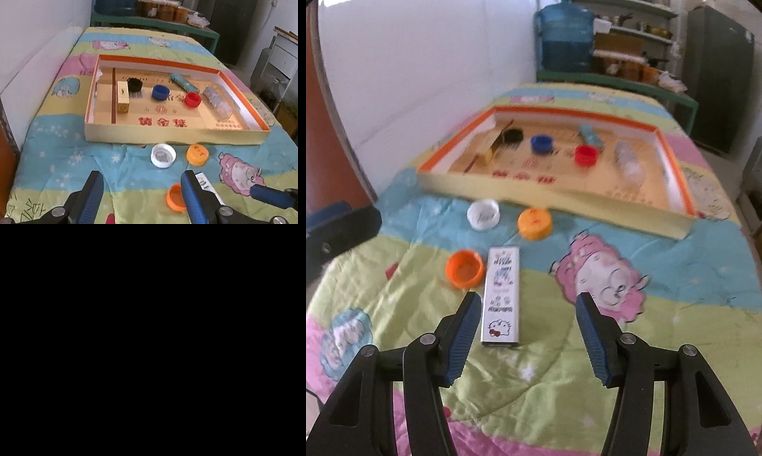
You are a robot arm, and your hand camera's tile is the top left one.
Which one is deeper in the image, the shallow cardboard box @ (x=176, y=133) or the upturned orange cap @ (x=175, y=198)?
the shallow cardboard box
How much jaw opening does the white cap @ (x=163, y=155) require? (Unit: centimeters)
3.2 centimeters
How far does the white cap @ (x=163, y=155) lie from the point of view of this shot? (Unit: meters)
0.237 meters
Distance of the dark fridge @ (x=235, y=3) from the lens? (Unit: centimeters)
163.3 centimeters
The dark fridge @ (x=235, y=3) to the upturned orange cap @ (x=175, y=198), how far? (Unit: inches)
90.5 inches
